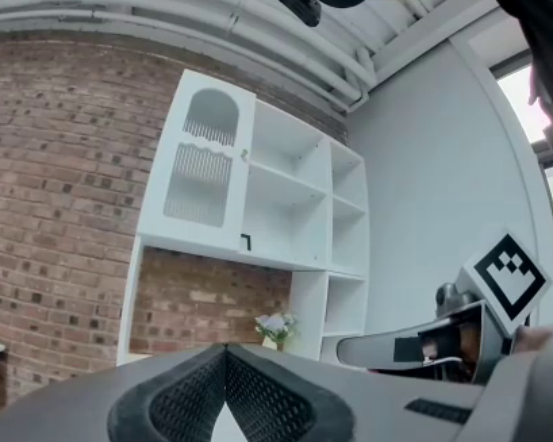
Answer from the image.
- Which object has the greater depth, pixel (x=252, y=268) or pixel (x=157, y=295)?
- That's pixel (x=252, y=268).
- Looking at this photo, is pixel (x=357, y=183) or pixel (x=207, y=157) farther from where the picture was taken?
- That's pixel (x=357, y=183).
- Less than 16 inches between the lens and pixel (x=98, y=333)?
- No.
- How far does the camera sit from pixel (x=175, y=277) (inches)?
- Somewhere near 29.2 inches.
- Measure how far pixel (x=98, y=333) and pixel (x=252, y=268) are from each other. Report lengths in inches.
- roughly 29.1 inches
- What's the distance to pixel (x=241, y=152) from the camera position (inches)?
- I'd estimate 26.7 inches.
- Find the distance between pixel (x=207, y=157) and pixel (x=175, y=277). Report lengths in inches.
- Somewhere around 19.7 inches.
